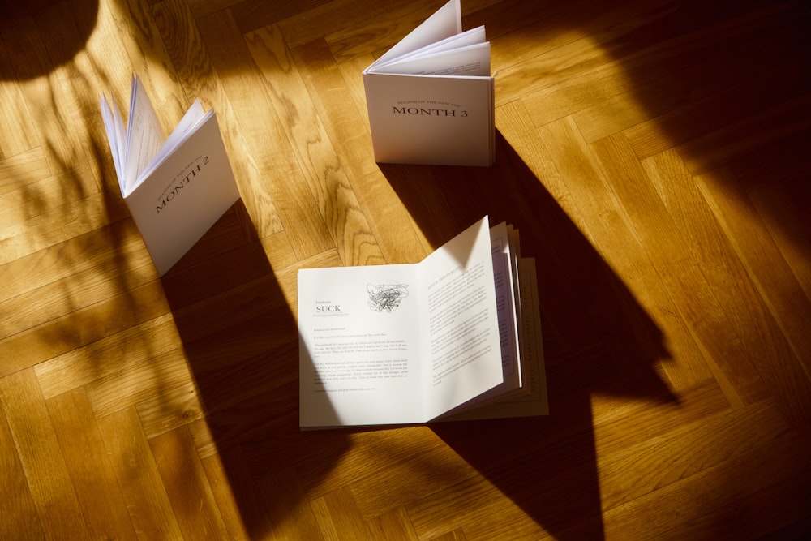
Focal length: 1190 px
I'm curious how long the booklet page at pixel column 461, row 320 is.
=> Approximately 0.20 m.
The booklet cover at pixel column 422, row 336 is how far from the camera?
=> Approximately 1.38 m.
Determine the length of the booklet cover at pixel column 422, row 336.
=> Approximately 0.28 m.
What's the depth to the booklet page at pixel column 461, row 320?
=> Approximately 1.33 m.
